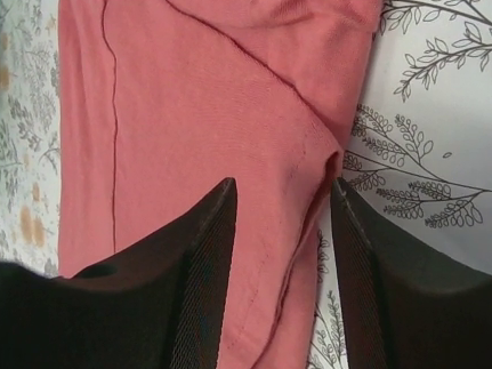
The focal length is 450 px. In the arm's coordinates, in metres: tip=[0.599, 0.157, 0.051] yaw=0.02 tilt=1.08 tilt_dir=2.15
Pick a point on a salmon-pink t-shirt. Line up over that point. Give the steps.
Salmon-pink t-shirt: pixel (214, 64)
Going straight down, the gripper lands at: (322, 181)
Offset right in the picture ≈ -0.063 m
Offset up in the picture ≈ 0.047 m
Picture right, in the arm's axes = (cos(yaw), sin(yaw)) = (cos(0.02), sin(0.02)) = (1.000, 0.020)
Picture up, in the arm's axes = (-sin(yaw), cos(yaw)) = (-0.020, 1.000)
Move = offset right × picture right + offset up × picture up = -0.063 × (1.000, 0.020) + 0.047 × (-0.020, 1.000) = (-0.064, 0.046) m
Target = tip + move = (0.599, 0.157) + (-0.064, 0.046) = (0.535, 0.203) m
Distance to move = √((-0.064)² + 0.046²) = 0.079 m
Lined up to begin with (within 0.02 m)? 0.079 ≥ 0.02, so no
